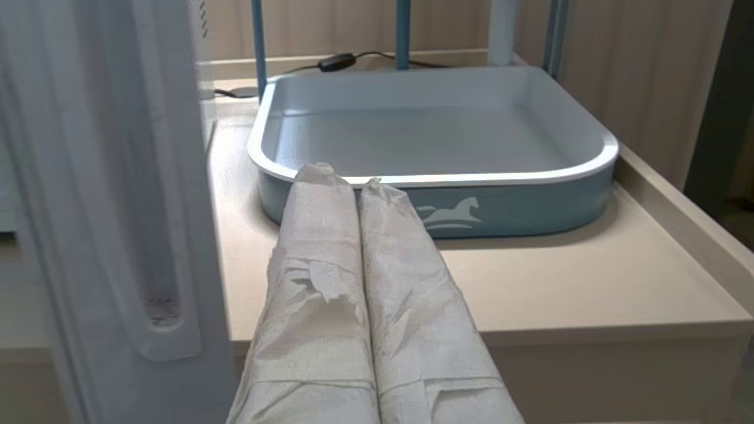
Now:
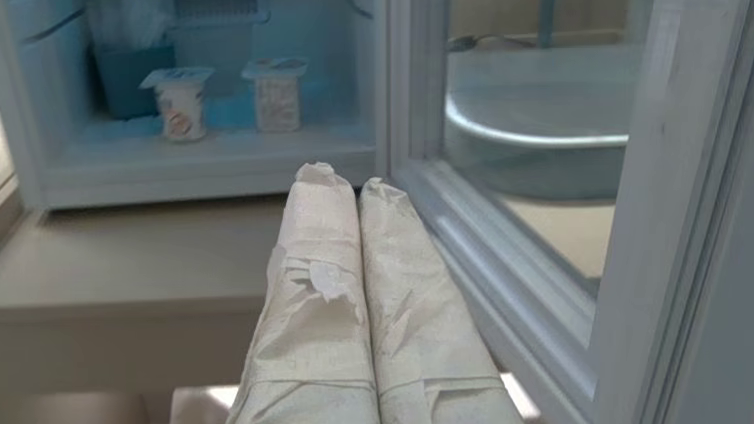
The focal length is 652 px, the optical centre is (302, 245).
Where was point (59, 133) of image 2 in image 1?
out of view
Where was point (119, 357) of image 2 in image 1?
out of view
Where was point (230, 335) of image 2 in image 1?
out of view
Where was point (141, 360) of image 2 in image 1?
out of view
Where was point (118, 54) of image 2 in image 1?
out of view
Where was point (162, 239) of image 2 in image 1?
out of view
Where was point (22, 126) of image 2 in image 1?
out of view
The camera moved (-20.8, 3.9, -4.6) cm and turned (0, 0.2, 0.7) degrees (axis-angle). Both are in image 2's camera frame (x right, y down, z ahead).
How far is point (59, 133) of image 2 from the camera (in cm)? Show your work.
In image 1: out of view, so can't triangulate
Estimated depth ≈ 63.4 cm
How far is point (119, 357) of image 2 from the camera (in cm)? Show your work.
In image 1: out of view, so can't triangulate
Estimated depth ≈ 54.5 cm
